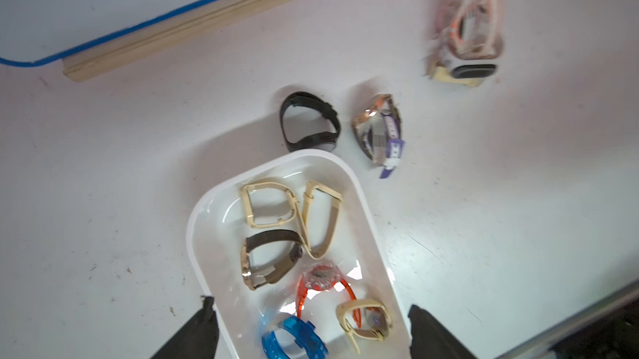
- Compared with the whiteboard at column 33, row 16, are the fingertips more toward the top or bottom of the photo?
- Bottom.
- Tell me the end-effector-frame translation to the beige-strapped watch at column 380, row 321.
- Right 3.2 inches; down 6.7 inches; forward 4.9 inches.
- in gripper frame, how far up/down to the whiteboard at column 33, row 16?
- Up 4.3 inches.
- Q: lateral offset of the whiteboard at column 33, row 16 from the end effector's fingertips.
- Left 7.9 inches.
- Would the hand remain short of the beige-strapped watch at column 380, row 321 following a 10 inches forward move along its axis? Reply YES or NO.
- NO.
